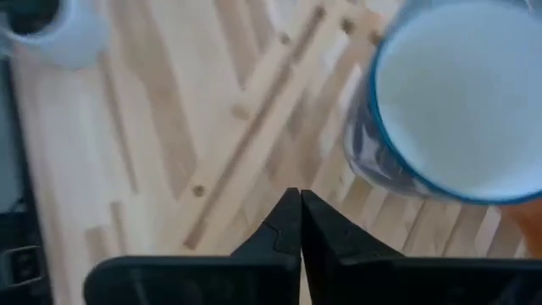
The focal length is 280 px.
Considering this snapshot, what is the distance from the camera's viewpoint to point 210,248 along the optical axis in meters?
0.208

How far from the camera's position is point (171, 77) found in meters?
0.424

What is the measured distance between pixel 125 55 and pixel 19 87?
0.604 feet

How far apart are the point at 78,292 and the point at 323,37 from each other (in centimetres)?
44.6

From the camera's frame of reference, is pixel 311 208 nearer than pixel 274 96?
Yes

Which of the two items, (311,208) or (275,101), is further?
(275,101)

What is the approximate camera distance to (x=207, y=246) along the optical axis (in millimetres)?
208

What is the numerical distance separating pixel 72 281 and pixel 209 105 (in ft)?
1.022

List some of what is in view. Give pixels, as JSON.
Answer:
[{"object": "blue-outside mug", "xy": [449, 102]}]

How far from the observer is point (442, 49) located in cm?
12.5

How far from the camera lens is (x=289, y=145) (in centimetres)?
21.9

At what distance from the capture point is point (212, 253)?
20.7 cm

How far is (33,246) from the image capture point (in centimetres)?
36.8

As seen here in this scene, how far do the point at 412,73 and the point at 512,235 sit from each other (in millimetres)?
161

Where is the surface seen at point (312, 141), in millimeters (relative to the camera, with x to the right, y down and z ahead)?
(32, -11, 218)

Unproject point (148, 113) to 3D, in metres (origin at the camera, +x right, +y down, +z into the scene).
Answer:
(-0.189, -0.063, 0.419)

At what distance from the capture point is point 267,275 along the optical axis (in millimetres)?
35

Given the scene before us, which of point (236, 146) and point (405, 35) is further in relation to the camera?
point (236, 146)
